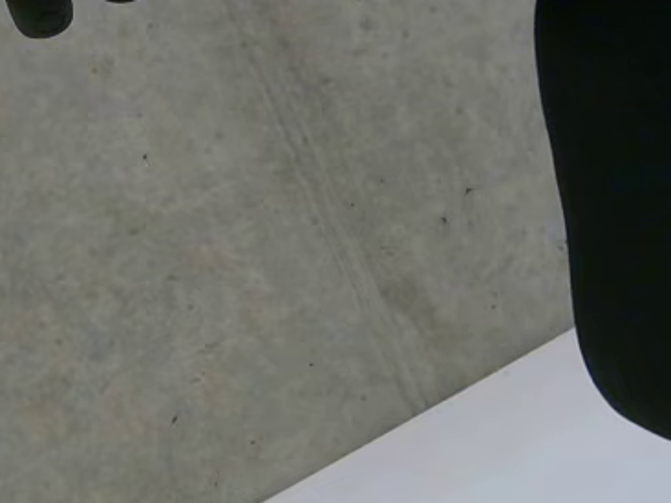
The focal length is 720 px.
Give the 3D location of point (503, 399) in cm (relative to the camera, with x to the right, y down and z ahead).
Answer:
(14.0, 12.5, 61.8)

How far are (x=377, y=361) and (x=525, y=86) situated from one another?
0.32m

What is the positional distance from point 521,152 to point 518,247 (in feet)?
0.31

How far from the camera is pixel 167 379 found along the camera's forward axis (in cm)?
60.8

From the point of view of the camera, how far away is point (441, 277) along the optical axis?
69.7 centimetres

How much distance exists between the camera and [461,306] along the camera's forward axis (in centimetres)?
70.2

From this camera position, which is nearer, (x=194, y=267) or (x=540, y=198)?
(x=194, y=267)

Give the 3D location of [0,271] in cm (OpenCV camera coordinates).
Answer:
(-27.7, 1.7, 57.1)

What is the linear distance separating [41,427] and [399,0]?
511 millimetres

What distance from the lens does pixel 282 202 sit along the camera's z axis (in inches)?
25.72

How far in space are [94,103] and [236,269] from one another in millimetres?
191

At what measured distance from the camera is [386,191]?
2.251ft

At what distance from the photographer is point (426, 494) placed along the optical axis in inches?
19.87

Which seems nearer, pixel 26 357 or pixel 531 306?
pixel 26 357

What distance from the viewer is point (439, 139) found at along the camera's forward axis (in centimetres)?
70.8

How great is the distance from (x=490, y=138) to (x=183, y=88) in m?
0.30

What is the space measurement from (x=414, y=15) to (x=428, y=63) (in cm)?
4.8

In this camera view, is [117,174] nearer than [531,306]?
Yes

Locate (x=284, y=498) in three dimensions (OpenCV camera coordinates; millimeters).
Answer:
(-44, 213, 613)

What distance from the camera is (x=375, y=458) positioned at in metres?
0.62

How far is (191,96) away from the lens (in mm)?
634
